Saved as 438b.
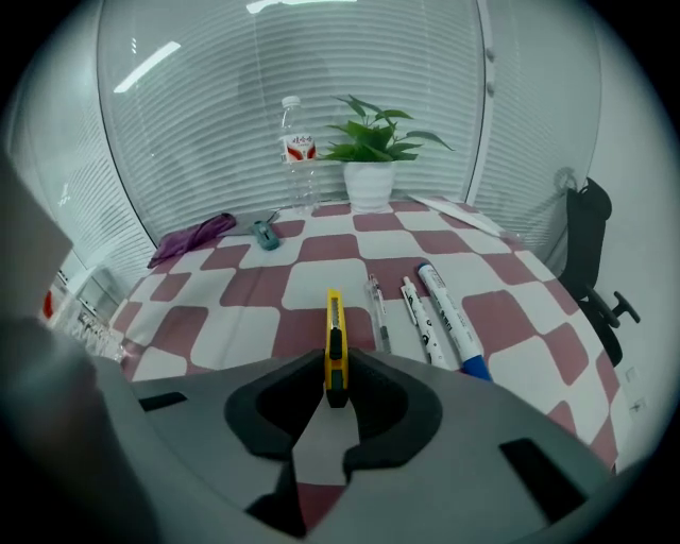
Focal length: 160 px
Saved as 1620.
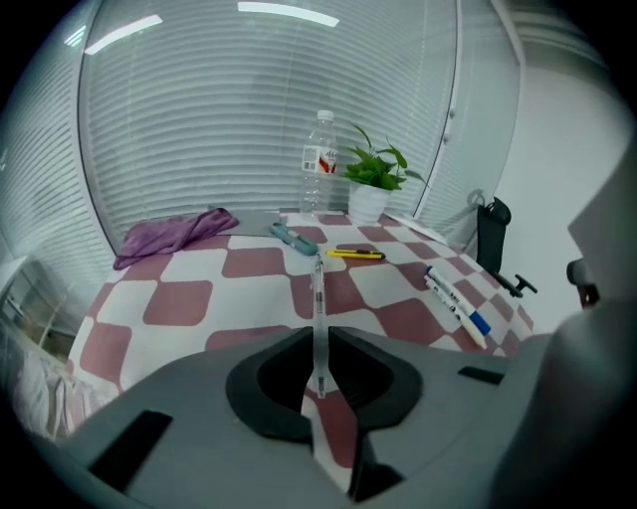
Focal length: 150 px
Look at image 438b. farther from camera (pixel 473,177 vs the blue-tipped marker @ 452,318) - Pixel 473,177.
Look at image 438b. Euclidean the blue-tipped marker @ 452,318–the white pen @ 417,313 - 31 millimeters.
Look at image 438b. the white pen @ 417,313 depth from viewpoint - 130 millimeters.
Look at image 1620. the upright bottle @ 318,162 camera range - 261 millimeters.
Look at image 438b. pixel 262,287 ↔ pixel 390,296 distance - 145 millimeters.
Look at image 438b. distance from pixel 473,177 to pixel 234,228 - 654 millimeters.
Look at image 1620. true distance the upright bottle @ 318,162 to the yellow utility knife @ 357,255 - 191 millimeters.
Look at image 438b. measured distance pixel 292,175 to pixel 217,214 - 303 millimeters.
